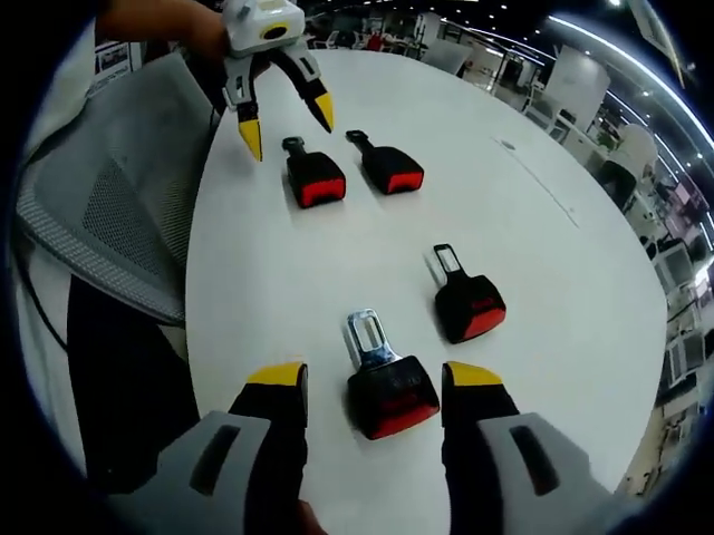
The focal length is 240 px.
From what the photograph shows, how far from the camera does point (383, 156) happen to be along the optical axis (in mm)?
258

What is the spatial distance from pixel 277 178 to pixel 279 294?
15.4 centimetres

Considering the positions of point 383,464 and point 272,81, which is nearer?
point 383,464

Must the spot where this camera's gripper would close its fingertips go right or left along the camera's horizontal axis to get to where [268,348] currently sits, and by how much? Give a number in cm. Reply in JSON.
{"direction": "left", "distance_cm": 7.2}

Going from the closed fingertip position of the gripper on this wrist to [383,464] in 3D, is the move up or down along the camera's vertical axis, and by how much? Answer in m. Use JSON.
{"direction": "down", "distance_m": 0.071}

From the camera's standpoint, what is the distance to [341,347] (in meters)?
0.163

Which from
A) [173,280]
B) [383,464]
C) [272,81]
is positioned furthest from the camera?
[272,81]

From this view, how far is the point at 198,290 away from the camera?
0.541 ft

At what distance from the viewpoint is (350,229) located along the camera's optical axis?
226 millimetres

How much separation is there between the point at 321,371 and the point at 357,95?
0.572 meters

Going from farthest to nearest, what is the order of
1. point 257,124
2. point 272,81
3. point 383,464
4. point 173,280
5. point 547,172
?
point 272,81, point 547,172, point 257,124, point 173,280, point 383,464

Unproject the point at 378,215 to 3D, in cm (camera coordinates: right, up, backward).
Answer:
(1.6, 5.3, -24.3)

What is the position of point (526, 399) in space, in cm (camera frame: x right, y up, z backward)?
(14.8, -12.1, -15.1)

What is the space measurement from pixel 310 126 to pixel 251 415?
40.7cm

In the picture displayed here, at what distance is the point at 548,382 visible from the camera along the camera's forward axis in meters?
0.161

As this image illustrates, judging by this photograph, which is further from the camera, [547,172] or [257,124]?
[547,172]

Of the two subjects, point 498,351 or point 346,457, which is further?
point 498,351

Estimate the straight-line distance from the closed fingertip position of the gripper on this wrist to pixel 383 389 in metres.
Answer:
0.014

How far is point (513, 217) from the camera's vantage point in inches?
11.53

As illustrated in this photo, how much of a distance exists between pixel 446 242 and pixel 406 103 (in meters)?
0.430

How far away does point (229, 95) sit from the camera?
0.553 feet

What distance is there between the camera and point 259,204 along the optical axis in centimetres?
22.8

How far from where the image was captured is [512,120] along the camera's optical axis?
1.923 ft

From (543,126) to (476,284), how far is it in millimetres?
3180

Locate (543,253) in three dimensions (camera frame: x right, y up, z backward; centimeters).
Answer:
(25.6, 1.8, -26.4)

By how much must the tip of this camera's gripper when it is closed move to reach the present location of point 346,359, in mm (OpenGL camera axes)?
(-16, -4, -33)

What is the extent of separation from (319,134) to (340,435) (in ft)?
1.261
